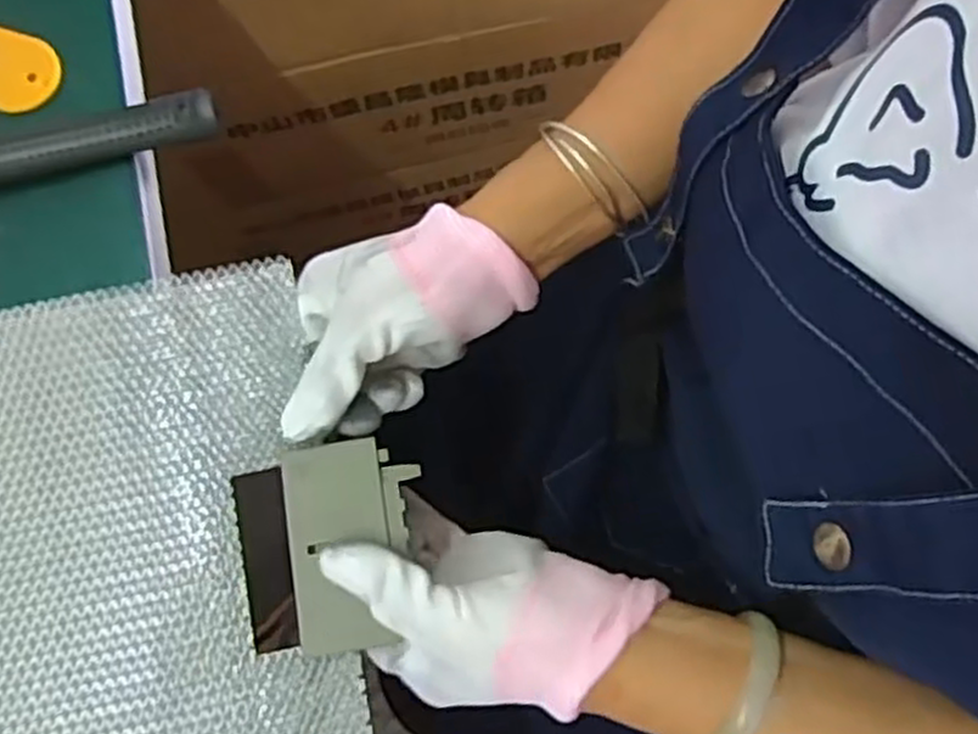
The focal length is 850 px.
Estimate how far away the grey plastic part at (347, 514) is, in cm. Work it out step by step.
Edges: (344, 440), (368, 653)
True size: about 9.0 cm
Size in pixels = sqrt((368 - 344)^2 + (653 - 440)^2) = 214 px
Distance = focal length * true size / size in pixels = 850 * 9.0 / 214 = 35.7 cm
